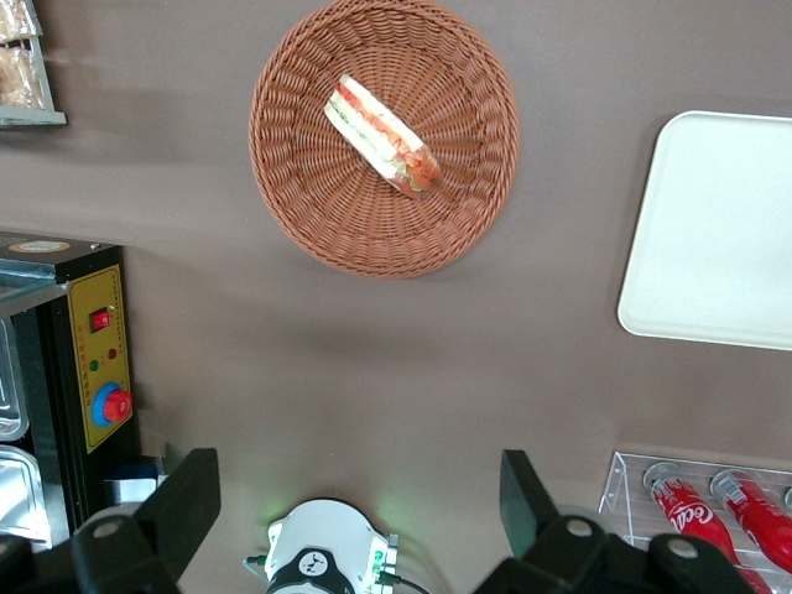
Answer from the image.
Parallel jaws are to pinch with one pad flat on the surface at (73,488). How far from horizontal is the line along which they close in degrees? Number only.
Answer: 54
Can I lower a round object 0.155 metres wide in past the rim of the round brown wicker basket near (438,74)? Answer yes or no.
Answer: Yes
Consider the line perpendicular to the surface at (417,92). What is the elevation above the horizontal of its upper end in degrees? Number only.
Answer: 88
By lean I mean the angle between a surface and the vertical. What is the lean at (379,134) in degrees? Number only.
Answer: 50
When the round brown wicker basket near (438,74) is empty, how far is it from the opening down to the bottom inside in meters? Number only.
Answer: 0.046
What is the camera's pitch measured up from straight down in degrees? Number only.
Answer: 18
